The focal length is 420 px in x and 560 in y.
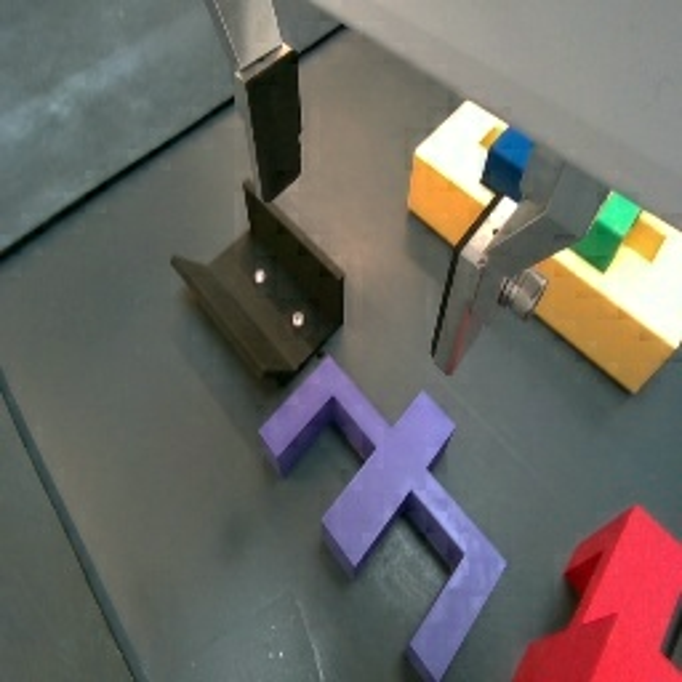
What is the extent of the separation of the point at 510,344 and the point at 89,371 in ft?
1.156

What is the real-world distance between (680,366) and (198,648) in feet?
1.324

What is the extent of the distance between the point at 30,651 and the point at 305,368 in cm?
21.4

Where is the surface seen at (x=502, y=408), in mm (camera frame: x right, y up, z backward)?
(133, -40, -326)

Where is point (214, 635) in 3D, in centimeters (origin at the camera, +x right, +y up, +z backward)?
(-7.5, -13.9, -25.9)

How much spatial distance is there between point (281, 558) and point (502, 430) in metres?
0.179

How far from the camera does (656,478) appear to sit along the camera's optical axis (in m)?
0.302

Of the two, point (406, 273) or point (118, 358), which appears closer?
point (118, 358)

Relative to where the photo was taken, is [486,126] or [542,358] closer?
[542,358]

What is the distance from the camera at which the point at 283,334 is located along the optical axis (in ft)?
1.143

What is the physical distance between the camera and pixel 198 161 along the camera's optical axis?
453mm

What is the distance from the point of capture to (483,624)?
0.262 metres

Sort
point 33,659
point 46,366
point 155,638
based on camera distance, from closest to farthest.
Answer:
point 33,659
point 155,638
point 46,366

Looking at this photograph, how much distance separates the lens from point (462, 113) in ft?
1.316

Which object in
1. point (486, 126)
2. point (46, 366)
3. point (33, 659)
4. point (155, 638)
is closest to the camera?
point (33, 659)

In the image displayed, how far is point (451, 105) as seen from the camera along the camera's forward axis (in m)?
0.497

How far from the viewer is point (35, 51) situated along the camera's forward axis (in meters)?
0.399

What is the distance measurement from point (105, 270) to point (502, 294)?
1.242 ft

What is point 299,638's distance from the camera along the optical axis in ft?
0.847

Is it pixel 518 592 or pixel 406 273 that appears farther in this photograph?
pixel 406 273

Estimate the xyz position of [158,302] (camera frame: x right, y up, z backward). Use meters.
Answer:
(-0.157, 0.026, -0.371)

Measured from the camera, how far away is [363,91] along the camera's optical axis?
0.509 m

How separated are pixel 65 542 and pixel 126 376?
10.2cm
